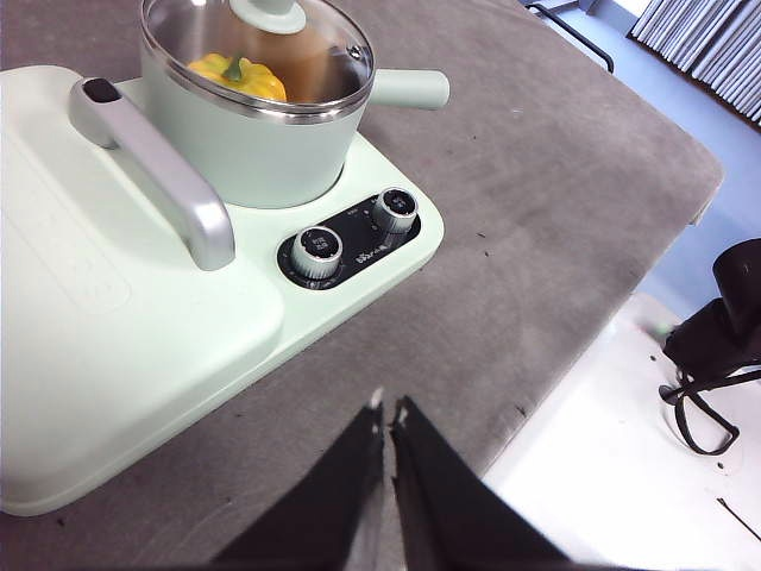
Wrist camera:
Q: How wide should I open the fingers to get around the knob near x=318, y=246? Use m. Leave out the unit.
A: 0.034
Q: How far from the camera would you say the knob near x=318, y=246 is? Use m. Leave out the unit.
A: 0.367
